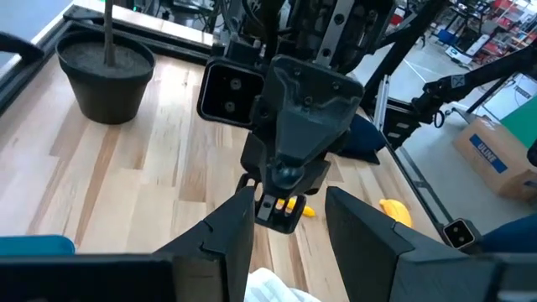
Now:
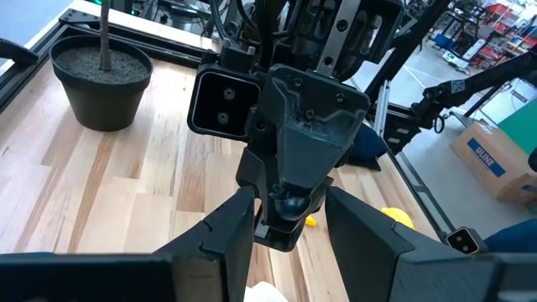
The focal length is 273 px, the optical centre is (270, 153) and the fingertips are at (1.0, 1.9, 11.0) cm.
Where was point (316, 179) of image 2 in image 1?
[309, 153]
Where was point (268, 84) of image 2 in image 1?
[270, 72]
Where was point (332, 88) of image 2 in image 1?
[329, 76]
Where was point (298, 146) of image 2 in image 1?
[295, 126]
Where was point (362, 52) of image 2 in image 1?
[360, 45]
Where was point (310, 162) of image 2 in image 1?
[304, 139]
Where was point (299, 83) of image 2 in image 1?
[299, 72]
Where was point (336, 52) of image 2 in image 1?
[334, 44]
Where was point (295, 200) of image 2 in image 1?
[289, 169]
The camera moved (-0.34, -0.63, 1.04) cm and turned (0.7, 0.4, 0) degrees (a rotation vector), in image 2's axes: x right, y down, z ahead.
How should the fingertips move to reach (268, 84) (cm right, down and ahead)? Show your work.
Match in image 1: (270, 72)
Lens distortion: small
Without the rotation = (270, 72) rotated by (-0.7, -0.4, 0) degrees = (268, 76)
Disparity in y = 76 - 84 = -8 px, too small to triangulate
Estimated depth: about 15.2 cm
Right of the camera = (x - centre x) * depth / focal length = (268 - 270) * 15.2 / 273 = -0.1 cm
Down from the camera = (y - centre y) * depth / focal length = (84 - 153) * 15.2 / 273 = -3.8 cm
From the fingertips = (right, down, depth) - fingertips = (-0.1, -3.8, 15.2) - (1.0, 1.9, 11.0) = (-1.1, -5.7, 4.2) cm
Between the fingers? no
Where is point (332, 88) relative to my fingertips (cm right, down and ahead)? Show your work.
Match in image 1: (329, 76)
Lens distortion: small
Without the rotation = (329, 76) rotated by (-0.7, -0.4, 0) degrees = (327, 80)
Disparity in y = 80 - 88 = -8 px, too small to triangulate
Estimated depth: about 14.6 cm
Right of the camera = (x - centre x) * depth / focal length = (332 - 270) * 14.6 / 273 = 3.3 cm
Down from the camera = (y - centre y) * depth / focal length = (88 - 153) * 14.6 / 273 = -3.5 cm
From the fingertips = (right, down, depth) - fingertips = (3.3, -3.5, 14.6) - (1.0, 1.9, 11.0) = (2.3, -5.4, 3.6) cm
Between the fingers? no
